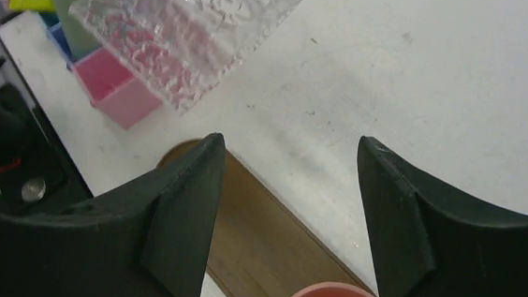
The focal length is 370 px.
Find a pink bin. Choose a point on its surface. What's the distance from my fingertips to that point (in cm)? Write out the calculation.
Where the fingertips would meet: at (289, 143), depth: about 14.9 cm
Pink bin: at (116, 93), depth: about 43.4 cm
Forward = object depth - fingertip depth = 43.4 - 14.9 = 28.5 cm
Right of the fingertips: about -21.0 cm
Down from the fingertips: about -2.3 cm
Straight-line distance = sqrt(forward^2 + right^2 + down^2) = sqrt(28.5^2 + (-21.0)^2 + (-2.3)^2) = 35.5 cm
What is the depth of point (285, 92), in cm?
48.7
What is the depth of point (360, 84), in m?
0.48
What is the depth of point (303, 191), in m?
0.42
